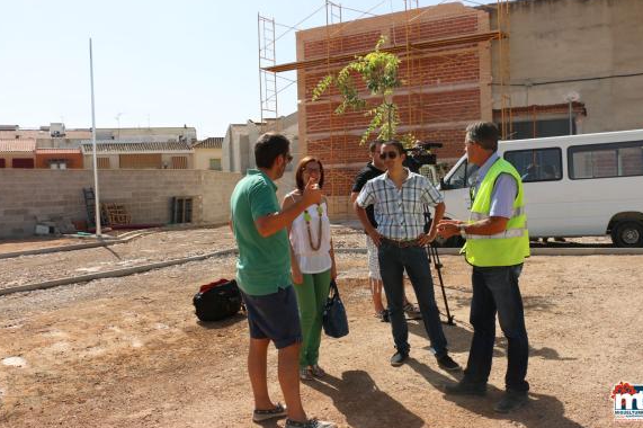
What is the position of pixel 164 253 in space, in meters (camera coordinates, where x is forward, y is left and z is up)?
(13.32, 3.47, -0.88)

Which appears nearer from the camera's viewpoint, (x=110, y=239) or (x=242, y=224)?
(x=242, y=224)

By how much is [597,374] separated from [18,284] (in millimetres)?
8872

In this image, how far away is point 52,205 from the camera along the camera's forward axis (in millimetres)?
20012

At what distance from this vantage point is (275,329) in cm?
342

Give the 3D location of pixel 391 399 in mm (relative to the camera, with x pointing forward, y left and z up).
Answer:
(3998, -465, -1233)

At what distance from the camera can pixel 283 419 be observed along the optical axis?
12.4 feet

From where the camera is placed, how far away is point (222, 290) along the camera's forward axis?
22.3 feet

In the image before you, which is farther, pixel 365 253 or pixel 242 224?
pixel 365 253

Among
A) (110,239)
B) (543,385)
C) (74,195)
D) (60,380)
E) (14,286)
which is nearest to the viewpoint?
(543,385)

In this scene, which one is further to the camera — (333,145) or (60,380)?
(333,145)

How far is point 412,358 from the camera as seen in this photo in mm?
4836

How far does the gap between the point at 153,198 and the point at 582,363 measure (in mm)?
20457

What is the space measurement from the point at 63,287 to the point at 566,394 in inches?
307

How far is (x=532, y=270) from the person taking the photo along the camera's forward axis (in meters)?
8.92

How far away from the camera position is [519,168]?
1172cm

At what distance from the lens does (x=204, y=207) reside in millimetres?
25220

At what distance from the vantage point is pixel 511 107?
21.0 metres

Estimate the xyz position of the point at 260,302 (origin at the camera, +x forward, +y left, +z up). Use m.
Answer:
(3.39, 0.34, -0.50)

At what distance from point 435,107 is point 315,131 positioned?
499 cm

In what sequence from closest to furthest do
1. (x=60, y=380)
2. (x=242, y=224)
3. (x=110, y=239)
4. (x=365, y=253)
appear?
(x=242, y=224) → (x=60, y=380) → (x=365, y=253) → (x=110, y=239)

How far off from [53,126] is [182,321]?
60.0 meters

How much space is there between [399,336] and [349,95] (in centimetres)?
600
